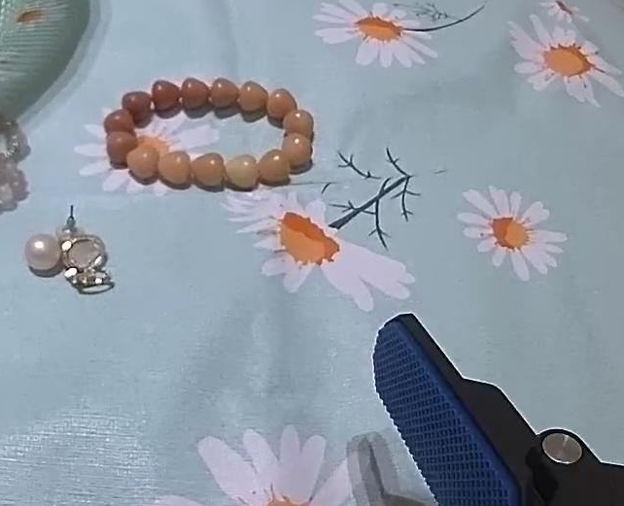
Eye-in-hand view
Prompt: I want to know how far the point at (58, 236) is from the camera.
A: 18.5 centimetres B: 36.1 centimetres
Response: A

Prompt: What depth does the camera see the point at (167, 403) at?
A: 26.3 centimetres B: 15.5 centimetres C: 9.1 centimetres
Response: B

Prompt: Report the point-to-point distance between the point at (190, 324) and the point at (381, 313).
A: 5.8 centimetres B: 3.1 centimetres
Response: A

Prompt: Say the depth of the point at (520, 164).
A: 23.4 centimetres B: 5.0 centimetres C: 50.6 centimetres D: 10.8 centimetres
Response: A

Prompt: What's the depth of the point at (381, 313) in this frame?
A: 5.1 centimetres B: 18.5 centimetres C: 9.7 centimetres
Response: B

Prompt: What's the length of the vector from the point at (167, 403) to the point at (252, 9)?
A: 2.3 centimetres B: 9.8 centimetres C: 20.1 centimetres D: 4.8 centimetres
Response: C

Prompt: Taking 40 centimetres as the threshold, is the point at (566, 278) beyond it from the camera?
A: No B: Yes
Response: A

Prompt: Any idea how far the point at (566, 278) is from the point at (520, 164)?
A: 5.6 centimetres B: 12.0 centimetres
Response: A

